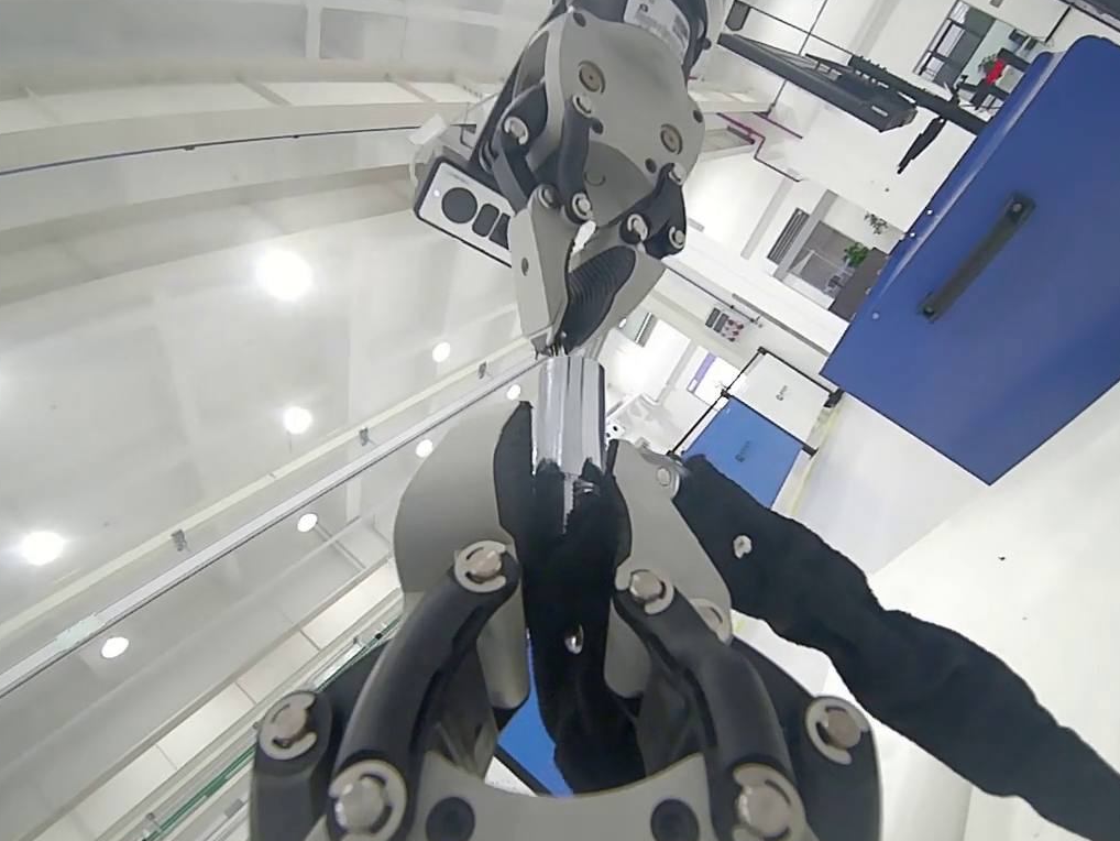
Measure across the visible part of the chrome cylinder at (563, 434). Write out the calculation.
True size ≈ 1.7 cm
Edge pixels: (533, 434), (604, 434)
Size in pixels = 604 − 533 = 71 px
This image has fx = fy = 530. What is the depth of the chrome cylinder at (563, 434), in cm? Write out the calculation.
Depth = focal length × true size ÷ size in pixels = 530 × 1.7 ÷ 71 = 12.7 cm
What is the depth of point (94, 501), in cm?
345.9
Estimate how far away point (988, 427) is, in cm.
58.8
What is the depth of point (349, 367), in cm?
473.1
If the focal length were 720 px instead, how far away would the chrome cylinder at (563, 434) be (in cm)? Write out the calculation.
Depth = focal length × true size ÷ size in pixels = 720 × 1.7 ÷ 71 = 17.2 cm
